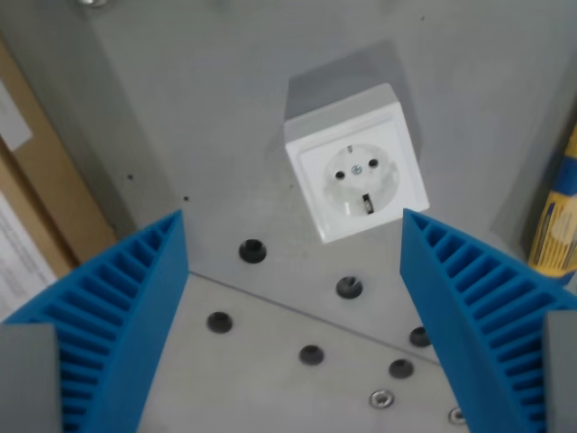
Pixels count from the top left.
Give an estimate of the distance between the grey metal counter @ <270, 379> and the white socket @ <357, 176>.
(A) 180 mm
(B) 339 mm
A

Which is farther away in this picture, the grey metal counter @ <270, 379> or the white socket @ <357, 176>?
(A) the grey metal counter
(B) the white socket
A

How far away from the viewer does the brown cardboard box @ <45, 180> sit?
(A) 29 mm
(B) 63 mm
(C) 292 mm
(D) 135 mm
C

Compute the depth of the spot at <305, 345> in camera coordinates.
(A) 600 mm
(B) 388 mm
(C) 927 mm
B

depth from camera for the spot at <162, 124>
(A) 463 mm
(B) 225 mm
(C) 663 mm
(D) 323 mm
D

distance camera the spot at <57, 68>
(A) 310 mm
(B) 146 mm
(C) 657 mm
A

Which is further off, the spot at <73, 390> or the spot at <138, 133>?
(A) the spot at <73, 390>
(B) the spot at <138, 133>
B

In this photo, does the spot at <333, 67> lie less than 640 mm from the point the shot was taken from?
(A) Yes
(B) No
A

